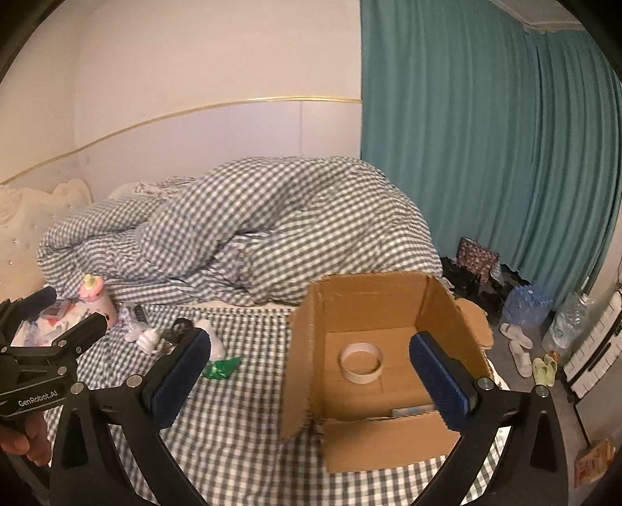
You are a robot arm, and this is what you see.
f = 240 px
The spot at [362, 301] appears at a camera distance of 464 mm.
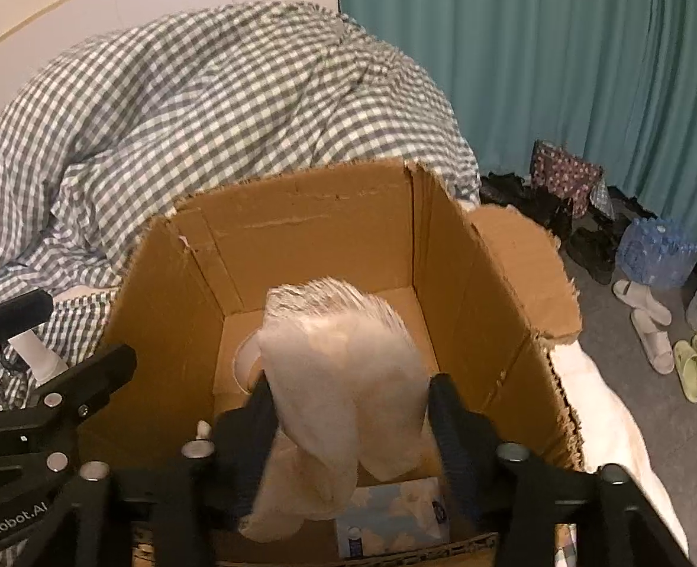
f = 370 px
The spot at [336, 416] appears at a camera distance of 117 mm.
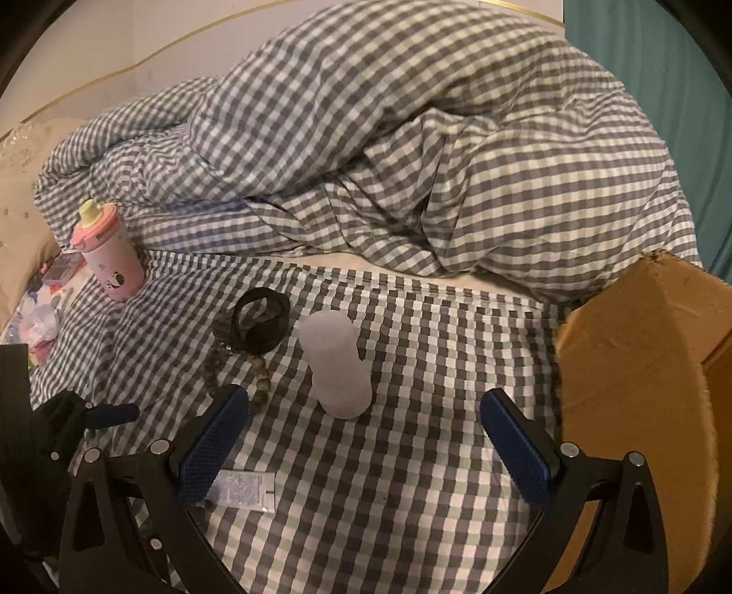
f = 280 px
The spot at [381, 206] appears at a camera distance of 296 mm.
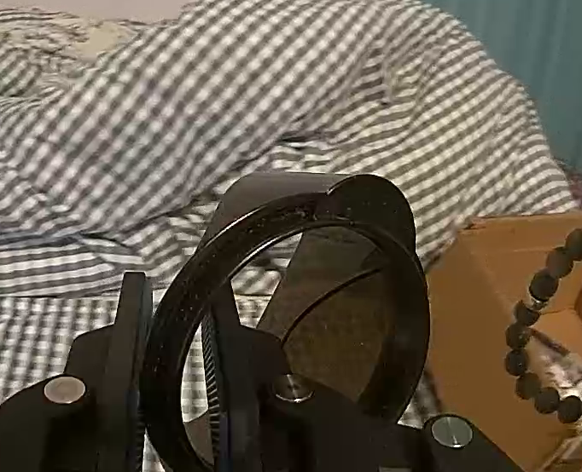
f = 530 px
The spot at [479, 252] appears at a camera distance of 548 mm.
